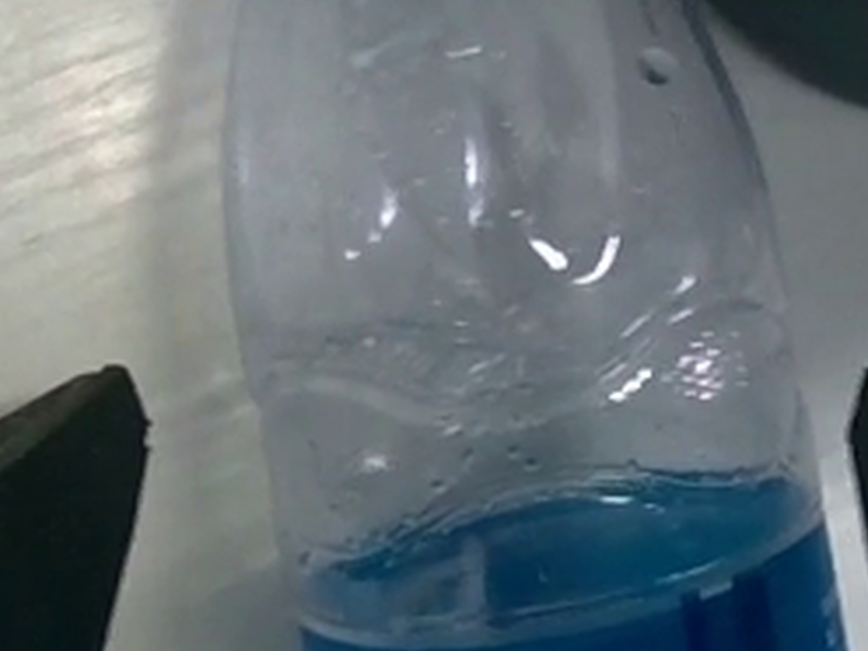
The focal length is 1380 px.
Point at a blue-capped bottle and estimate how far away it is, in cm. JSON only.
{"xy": [512, 313], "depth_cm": 13.8}
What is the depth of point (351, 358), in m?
0.14
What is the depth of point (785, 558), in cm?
14.3
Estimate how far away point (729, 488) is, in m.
0.14
